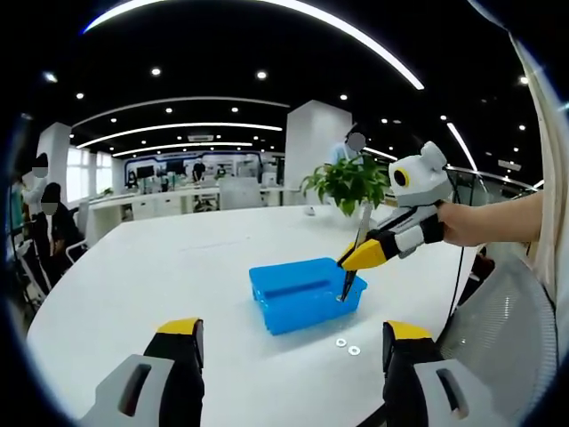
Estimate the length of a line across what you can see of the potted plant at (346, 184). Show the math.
Actual span: about 25.9 cm
Endpoints: (339, 161), (356, 216)
Apparent span = sqrt((356 - 339)^2 + (216 - 161)^2) = 58 px
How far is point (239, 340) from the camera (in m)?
0.22
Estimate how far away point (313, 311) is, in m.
0.24
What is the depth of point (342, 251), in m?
0.55
